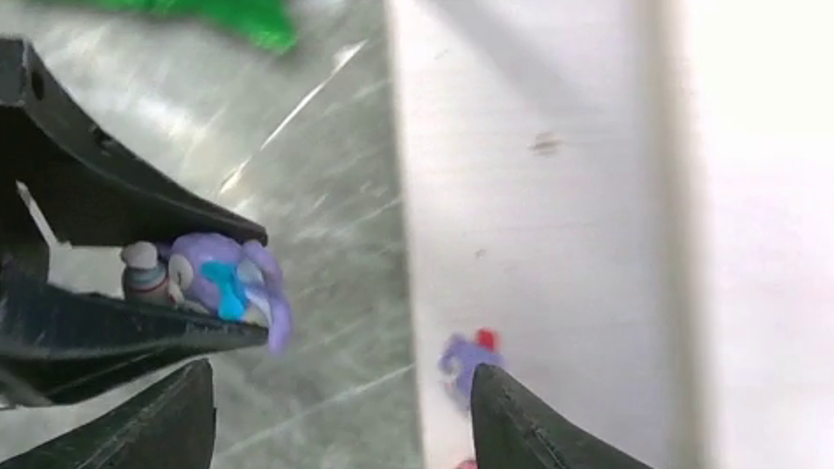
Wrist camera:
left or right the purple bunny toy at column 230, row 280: left
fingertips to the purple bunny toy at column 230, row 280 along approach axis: 74mm
